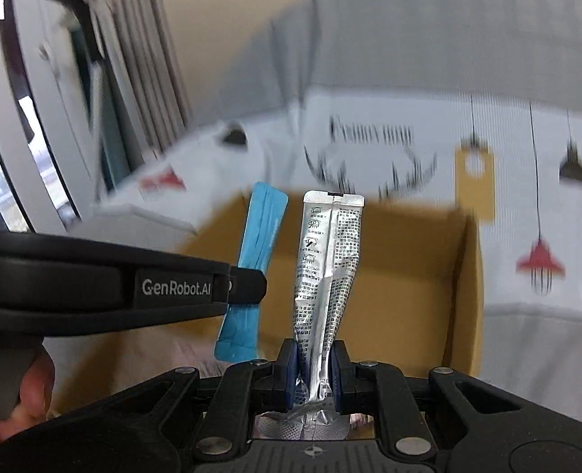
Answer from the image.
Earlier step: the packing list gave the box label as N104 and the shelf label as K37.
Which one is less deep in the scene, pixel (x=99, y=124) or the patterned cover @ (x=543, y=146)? patterned cover @ (x=543, y=146)
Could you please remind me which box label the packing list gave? The packing list gave the box label as N104.
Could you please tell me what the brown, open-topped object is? It is an open box that looks like cardboard.
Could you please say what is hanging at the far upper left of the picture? It looks like a curtain with a grey and white pattern.
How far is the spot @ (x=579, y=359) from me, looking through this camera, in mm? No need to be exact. 251
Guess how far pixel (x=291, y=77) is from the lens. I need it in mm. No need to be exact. 545
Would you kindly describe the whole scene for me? A black gripper is in the foreground, with a shiny, clear-wrapped item upright at its tips. Behind it are a bright blue item and an open container, resting near a pale fabric with scattered coloured shapes. Hanging fabric can be seen off to one side.
